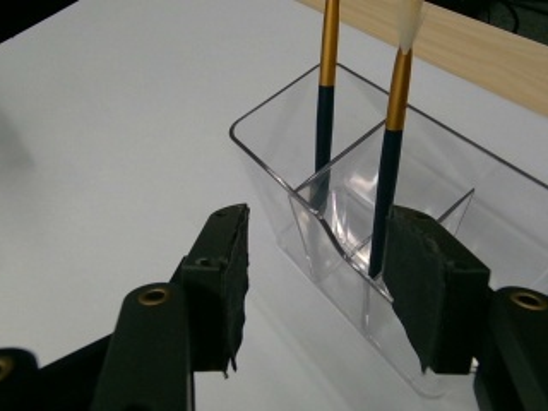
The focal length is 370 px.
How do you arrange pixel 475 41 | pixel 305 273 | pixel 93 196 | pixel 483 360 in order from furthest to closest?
1. pixel 475 41
2. pixel 93 196
3. pixel 305 273
4. pixel 483 360

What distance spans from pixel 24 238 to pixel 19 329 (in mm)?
75

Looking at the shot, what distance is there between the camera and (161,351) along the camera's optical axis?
0.182 ft

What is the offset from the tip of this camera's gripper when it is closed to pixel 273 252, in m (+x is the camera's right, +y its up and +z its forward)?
(-0.011, -0.023, 0.126)

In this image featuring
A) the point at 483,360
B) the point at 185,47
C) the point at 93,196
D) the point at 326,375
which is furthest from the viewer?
the point at 185,47

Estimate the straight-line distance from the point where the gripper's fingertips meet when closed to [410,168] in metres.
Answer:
0.08

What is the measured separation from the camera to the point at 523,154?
9.49 inches

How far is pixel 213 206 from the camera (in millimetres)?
268

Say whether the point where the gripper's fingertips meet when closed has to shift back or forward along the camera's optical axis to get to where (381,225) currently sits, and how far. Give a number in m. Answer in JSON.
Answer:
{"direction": "forward", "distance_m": 0.059}

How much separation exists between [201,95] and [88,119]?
11.3 centimetres

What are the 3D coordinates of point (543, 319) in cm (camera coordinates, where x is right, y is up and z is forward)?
(4.5, -1.9, 6.0)

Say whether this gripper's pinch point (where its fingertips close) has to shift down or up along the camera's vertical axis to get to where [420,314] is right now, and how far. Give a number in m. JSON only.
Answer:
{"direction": "down", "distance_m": 0.017}

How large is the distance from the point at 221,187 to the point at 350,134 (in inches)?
4.62

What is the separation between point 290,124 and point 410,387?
0.471ft

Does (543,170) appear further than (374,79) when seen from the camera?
No

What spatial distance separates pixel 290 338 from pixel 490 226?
0.385 ft

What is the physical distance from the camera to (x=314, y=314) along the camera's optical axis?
212mm

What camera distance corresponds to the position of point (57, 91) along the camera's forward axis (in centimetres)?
39.1

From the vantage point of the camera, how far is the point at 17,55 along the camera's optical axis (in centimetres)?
44.8

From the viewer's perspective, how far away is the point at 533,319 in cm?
6.1

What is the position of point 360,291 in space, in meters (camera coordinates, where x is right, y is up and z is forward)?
(0.034, -0.034, 0.147)

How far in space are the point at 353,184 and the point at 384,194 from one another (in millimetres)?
14

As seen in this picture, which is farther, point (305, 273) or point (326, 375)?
point (305, 273)

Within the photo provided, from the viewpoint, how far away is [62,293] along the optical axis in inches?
10.05

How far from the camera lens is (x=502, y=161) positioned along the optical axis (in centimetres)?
12.6

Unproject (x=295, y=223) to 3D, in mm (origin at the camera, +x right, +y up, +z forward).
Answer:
(10, -8, 165)

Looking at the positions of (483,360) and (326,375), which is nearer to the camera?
(483,360)
